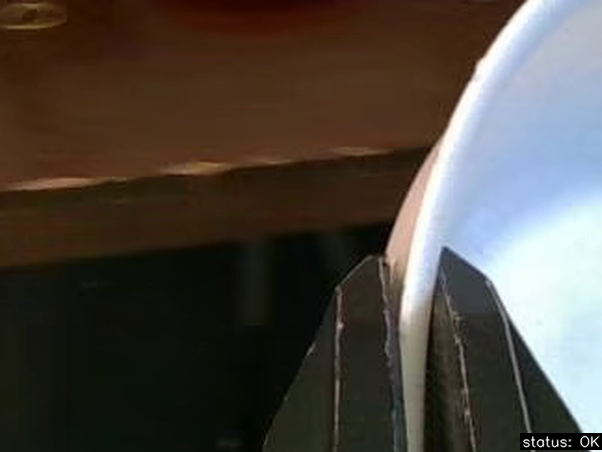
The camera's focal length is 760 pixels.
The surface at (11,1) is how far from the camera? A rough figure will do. about 58 centimetres
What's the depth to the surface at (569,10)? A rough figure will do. about 10 centimetres
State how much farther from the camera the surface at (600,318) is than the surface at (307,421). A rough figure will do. about 6 centimetres
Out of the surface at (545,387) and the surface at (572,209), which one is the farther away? the surface at (572,209)
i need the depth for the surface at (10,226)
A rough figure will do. about 42 centimetres
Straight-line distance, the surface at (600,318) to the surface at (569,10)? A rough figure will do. about 6 centimetres
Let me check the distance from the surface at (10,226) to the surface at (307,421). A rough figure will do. about 37 centimetres
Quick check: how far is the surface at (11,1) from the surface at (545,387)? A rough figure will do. about 59 centimetres
